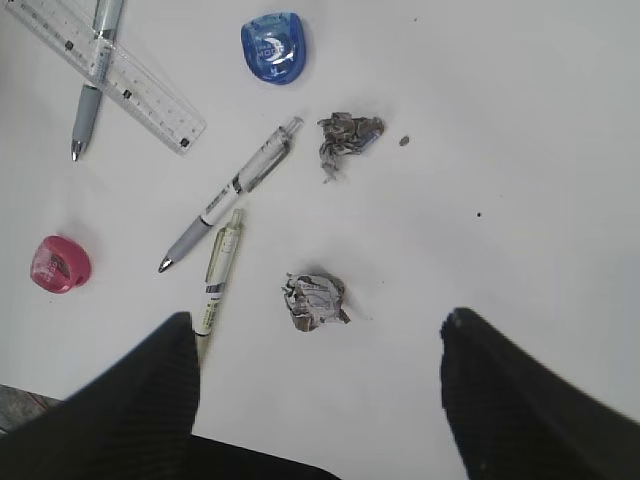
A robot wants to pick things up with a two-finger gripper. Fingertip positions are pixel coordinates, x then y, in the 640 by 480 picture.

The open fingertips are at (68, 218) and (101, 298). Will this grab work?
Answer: No

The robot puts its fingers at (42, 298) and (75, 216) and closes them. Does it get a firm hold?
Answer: Yes

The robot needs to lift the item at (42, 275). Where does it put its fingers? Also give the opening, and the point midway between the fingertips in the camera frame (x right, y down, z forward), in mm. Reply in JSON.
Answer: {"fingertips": [[49, 221], [80, 301]], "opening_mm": 65, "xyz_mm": [-195, 31, 376]}

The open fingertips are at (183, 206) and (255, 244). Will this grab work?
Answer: Yes

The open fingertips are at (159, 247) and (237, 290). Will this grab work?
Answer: Yes

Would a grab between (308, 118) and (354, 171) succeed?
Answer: Yes

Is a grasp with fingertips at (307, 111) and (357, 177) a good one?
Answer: Yes

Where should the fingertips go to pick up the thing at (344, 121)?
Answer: [[311, 96], [370, 176]]

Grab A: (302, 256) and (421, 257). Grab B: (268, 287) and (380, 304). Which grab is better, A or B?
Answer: B

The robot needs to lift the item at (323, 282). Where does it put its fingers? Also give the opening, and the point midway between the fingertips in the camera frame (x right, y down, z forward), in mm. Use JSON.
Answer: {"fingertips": [[280, 262], [361, 330]], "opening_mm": 71, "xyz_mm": [-1, 50, 327]}

